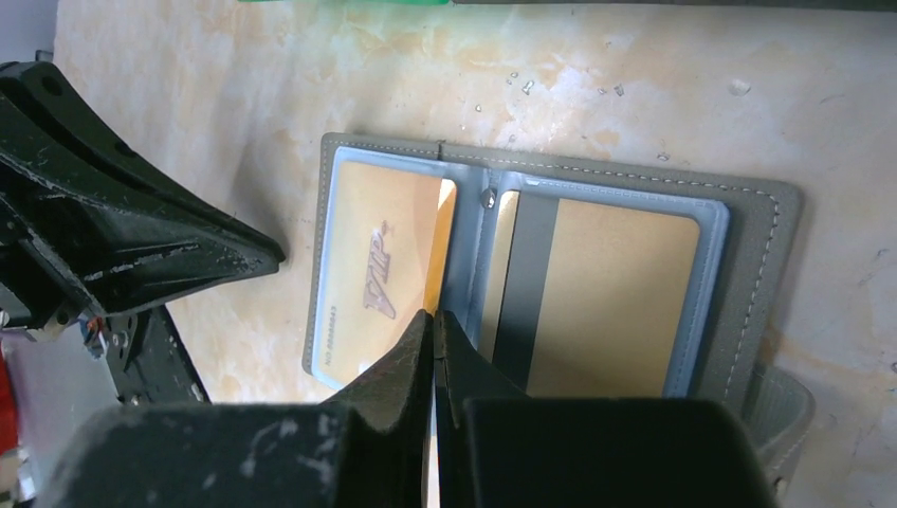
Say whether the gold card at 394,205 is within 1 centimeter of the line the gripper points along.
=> nope
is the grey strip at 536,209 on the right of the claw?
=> yep
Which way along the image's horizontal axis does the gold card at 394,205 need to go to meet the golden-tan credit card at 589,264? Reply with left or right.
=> right
